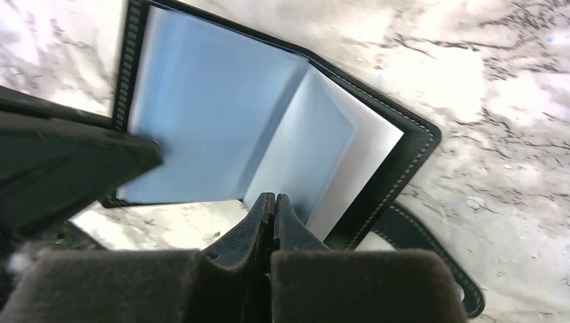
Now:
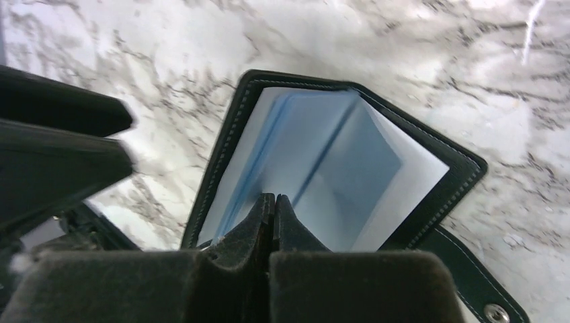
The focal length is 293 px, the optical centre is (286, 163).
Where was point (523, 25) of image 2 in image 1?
out of view
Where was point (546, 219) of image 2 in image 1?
[506, 177]
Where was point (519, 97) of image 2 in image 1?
[469, 48]
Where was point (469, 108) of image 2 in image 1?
[419, 65]
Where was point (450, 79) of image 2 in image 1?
[396, 36]
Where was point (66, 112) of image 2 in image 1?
moved
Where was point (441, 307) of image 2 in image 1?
on the gripper
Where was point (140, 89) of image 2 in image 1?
[87, 82]
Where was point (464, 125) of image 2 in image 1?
[416, 85]
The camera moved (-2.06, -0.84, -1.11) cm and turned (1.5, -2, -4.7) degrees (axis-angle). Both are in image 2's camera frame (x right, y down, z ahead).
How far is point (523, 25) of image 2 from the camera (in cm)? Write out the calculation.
Match in image 1: out of view, so can't triangulate
Estimated depth ≈ 12.1 cm
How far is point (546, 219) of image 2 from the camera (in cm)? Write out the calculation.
Match in image 1: (506, 177)
Lens distortion: small
With the camera's turn undone = (506, 177) rotated by (-1.5, 2, 4.7) degrees = (521, 204)
Disparity in x = 521 - 546 = -25 px
Pixels from centre = 521 - 286 = 235 px
Depth = (focal length * move right - pixels from centre * move ahead) / disparity = (293 * (-2.06) - 235 * (-1.11)) / (-25) = (-603.58 - (-260.85)) / (-25) = -342.73 / (-25) = 13.7 cm
